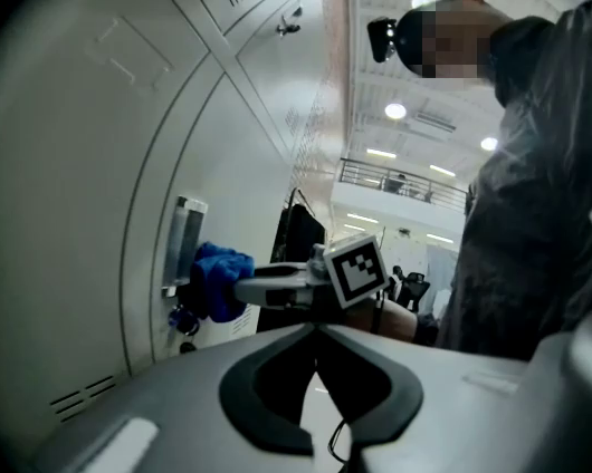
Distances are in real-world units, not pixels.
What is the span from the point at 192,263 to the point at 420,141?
573.5 centimetres

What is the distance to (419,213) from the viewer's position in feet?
12.17

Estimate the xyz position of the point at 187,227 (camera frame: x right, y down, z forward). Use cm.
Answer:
(-11.9, -1.1, 16.9)

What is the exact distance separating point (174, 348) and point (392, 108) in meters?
5.17

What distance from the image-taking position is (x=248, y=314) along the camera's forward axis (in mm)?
352

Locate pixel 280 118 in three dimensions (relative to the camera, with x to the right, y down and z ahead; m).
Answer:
(-0.033, -0.231, 0.296)

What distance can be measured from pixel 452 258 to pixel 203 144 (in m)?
4.71

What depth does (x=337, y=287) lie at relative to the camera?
166 millimetres

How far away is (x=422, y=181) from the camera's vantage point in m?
4.13

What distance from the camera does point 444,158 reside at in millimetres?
3757

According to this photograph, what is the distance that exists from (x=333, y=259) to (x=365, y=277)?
0.04 meters

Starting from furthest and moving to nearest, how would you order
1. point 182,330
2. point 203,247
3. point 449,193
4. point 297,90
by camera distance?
point 449,193, point 297,90, point 203,247, point 182,330

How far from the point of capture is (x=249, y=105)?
0.670ft

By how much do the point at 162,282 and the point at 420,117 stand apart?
17.961 ft

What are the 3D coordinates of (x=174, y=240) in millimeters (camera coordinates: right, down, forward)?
(-126, 3, 157)

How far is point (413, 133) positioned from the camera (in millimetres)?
3630

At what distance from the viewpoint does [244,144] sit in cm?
22.4

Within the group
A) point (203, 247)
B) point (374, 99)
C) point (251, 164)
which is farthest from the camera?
point (374, 99)

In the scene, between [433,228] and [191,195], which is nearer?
[191,195]

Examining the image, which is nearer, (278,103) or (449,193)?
(278,103)

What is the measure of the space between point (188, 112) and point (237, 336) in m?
0.39

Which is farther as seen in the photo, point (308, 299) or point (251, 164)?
point (251, 164)

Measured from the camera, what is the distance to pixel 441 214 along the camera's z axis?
352.9cm
